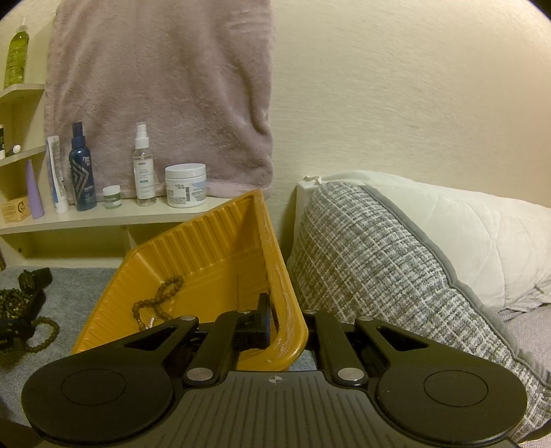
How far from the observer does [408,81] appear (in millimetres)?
415

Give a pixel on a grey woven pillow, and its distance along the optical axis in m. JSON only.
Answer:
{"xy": [378, 268], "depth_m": 0.216}

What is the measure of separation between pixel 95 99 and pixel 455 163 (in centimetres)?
78.2

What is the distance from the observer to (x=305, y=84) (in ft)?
1.317

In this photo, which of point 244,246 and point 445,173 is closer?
point 244,246

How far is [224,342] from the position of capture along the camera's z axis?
0.071m

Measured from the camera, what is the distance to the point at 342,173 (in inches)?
15.79

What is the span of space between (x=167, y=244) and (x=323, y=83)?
1.249ft

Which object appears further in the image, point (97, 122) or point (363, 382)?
point (97, 122)

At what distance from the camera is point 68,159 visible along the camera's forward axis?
330 mm

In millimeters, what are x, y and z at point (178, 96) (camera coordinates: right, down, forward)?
(-150, -218, 336)

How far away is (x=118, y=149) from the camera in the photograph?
0.352 meters

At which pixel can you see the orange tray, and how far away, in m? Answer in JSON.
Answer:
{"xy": [206, 248], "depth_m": 0.335}

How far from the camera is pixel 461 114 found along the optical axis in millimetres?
458

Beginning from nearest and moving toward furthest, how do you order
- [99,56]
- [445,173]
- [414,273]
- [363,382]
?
[363,382]
[414,273]
[99,56]
[445,173]

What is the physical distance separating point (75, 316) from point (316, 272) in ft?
1.040

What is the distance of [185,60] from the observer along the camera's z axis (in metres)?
0.309

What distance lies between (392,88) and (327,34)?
0.169 m

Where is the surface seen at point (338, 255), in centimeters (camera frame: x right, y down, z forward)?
(6.3, 1.9, 25.5)

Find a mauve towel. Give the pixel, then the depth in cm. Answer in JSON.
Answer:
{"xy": [161, 86], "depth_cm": 32.3}
